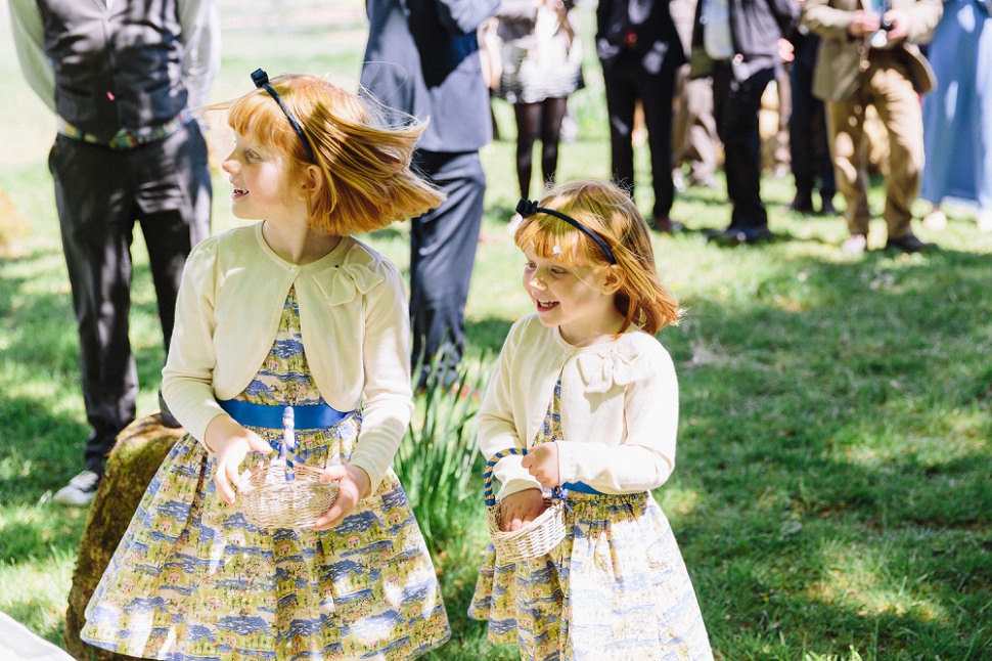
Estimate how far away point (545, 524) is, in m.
1.938
